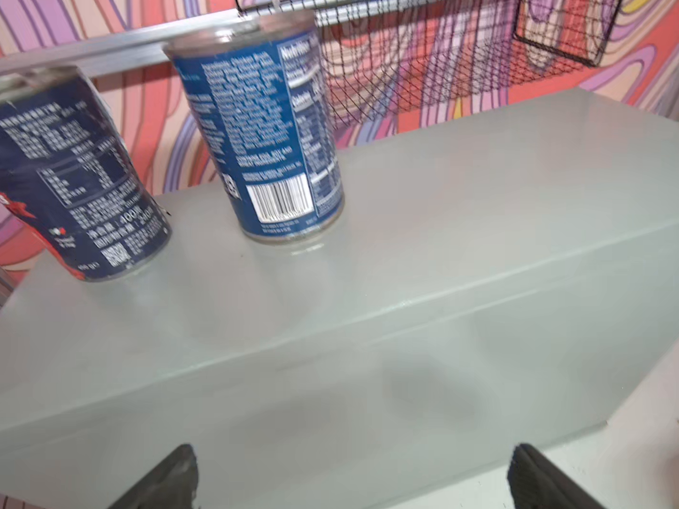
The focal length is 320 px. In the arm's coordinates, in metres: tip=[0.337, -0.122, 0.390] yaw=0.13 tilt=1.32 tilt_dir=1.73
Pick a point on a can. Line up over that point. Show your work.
Can: pixel (27, 126)
Where the gripper would land: (362, 503)
Error right in the image ≈ -0.157 m
Error up in the image ≈ 0.138 m
Image right, in the arm's axes = (cos(yaw), sin(yaw)) = (cos(0.13), sin(0.13)) = (0.992, 0.130)
Image up, in the arm's axes = (-sin(yaw), cos(yaw)) = (-0.130, 0.992)
Move = error right * image right + error up * image up = -0.157 * (0.992, 0.130) + 0.138 * (-0.130, 0.992) = (-0.174, 0.116) m
Target = tip + move = (0.337, -0.122) + (-0.174, 0.116) = (0.163, -0.006) m
Length of the move = sqrt((-0.174)^2 + 0.116^2) = 0.209 m
Lined up before the move (within 0.02 m)? 0.209 >= 0.02, so no
